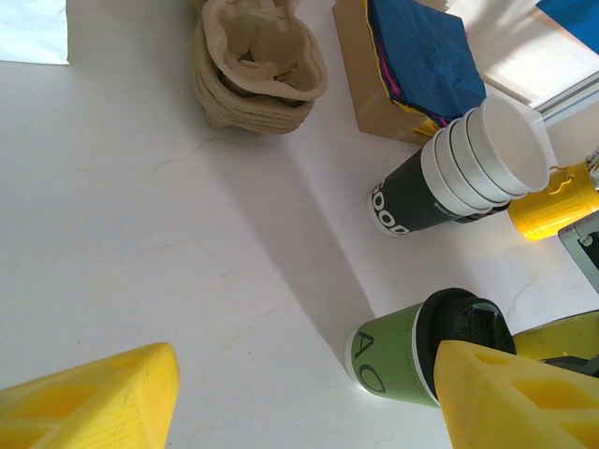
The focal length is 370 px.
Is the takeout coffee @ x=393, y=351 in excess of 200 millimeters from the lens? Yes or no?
Yes.

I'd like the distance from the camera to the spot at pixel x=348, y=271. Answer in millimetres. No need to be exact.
368

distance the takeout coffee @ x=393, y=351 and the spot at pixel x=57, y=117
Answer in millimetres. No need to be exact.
308

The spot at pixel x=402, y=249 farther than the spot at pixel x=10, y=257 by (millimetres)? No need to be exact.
186

